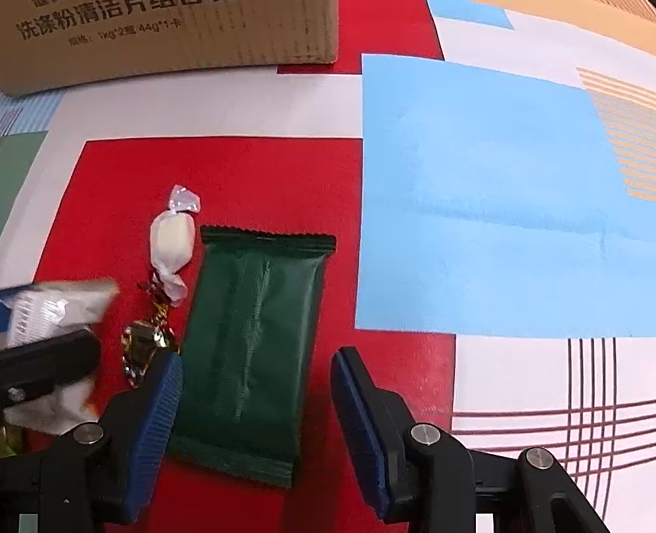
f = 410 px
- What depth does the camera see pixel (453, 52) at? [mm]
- Somewhere near 210 mm.
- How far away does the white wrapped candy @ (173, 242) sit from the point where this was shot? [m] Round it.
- About 0.15 m from the camera.
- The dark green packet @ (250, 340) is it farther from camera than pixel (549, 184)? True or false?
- False
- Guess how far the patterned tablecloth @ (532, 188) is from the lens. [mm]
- 173 mm from the camera.
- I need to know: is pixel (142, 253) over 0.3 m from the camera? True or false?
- False
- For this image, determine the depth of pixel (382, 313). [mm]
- Roughly 151 mm.
